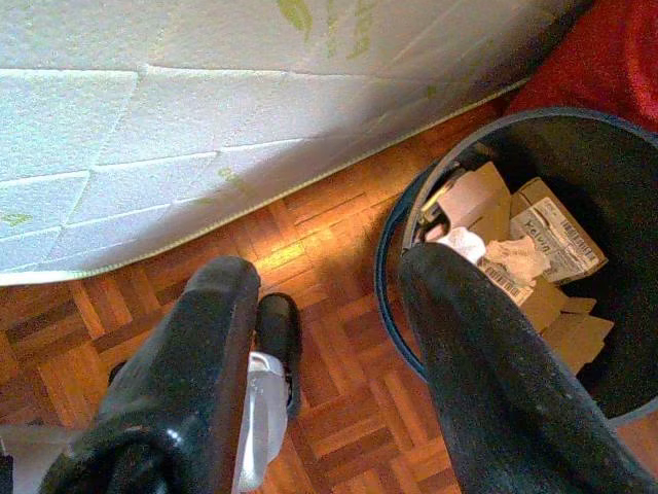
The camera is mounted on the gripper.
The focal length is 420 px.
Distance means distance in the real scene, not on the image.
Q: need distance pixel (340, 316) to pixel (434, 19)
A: Around 457 millimetres.
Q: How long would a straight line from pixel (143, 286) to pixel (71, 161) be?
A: Just about 430 millimetres.
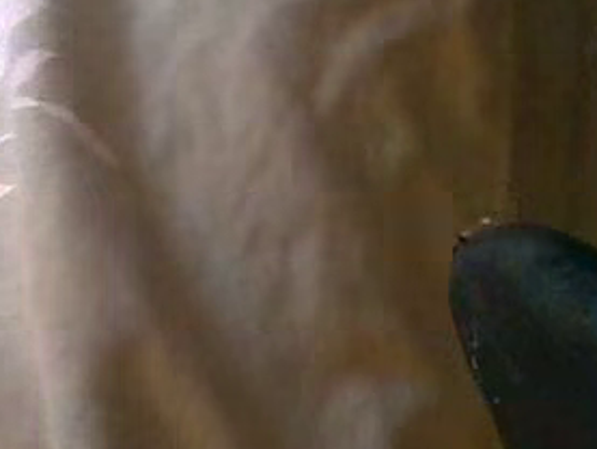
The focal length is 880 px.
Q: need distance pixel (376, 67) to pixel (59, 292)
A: Around 81 millimetres.
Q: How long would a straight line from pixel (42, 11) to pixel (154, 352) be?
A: Just about 83 millimetres.
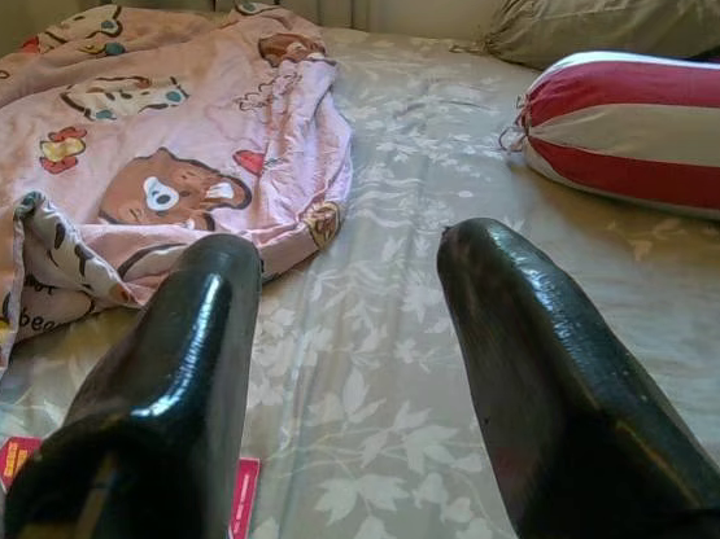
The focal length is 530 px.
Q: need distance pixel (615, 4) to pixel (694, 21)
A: Around 165 millimetres.
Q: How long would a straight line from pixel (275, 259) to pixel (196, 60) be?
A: Just about 637 millimetres.
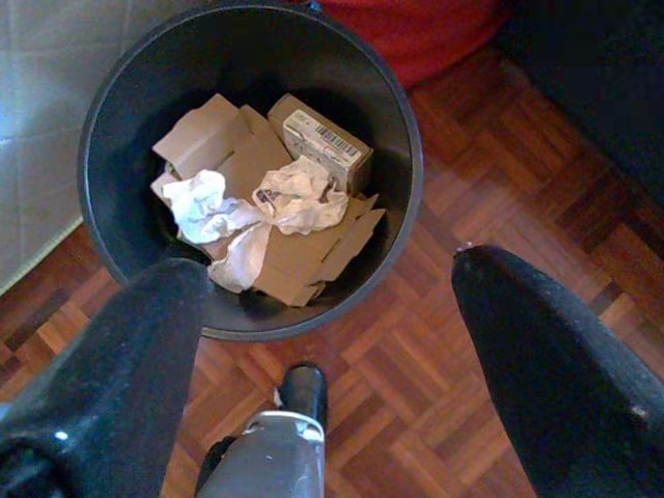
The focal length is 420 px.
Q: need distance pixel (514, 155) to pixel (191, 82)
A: Around 477 millimetres.
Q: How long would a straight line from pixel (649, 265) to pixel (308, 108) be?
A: Just about 562 millimetres.
